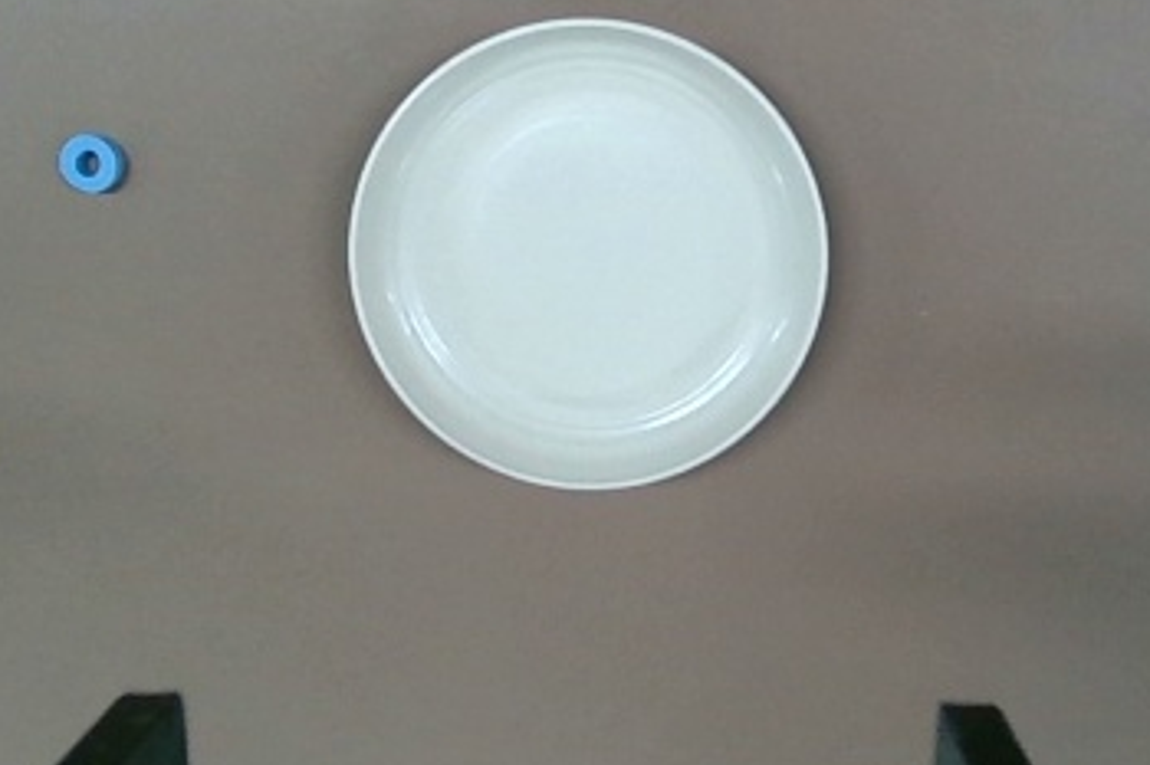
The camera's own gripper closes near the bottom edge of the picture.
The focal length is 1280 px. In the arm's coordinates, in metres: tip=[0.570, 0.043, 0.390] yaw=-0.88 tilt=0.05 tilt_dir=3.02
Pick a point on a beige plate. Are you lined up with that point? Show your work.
Beige plate: pixel (589, 254)
Spot straight below the gripper: (654, 270)
Error right in the image ≈ -0.028 m
Error up in the image ≈ 0.007 m
Image right, in the arm's axes = (cos(yaw), sin(yaw)) = (cos(-0.88), sin(-0.88)) = (0.637, -0.771)
Image up, in the arm's axes = (-sin(yaw), cos(yaw)) = (0.771, 0.637)
Move = error right × image right + error up × image up = -0.028 × (0.637, -0.771) + 0.007 × (0.771, 0.637) = (-0.012, 0.026) m
New position = tip + move = (0.570, 0.043) + (-0.012, 0.026) = (0.558, 0.069) m
Distance to move = √((-0.012)² + 0.026²) = 0.029 m
Lined up (within 0.02 m)? 0.029 ≥ 0.02, so no
